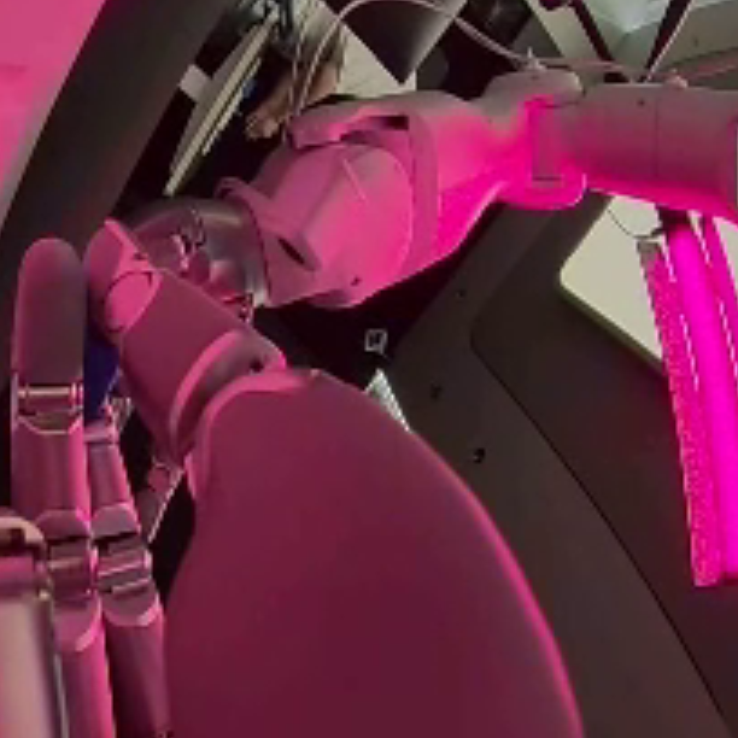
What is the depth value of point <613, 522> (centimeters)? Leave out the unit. 172.4
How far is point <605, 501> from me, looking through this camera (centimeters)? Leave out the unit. 178.8
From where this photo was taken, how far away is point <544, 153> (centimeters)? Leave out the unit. 44.9
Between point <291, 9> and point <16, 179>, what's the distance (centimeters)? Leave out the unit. 131.9
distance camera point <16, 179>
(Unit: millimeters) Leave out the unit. 201
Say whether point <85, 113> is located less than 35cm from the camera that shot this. Yep.
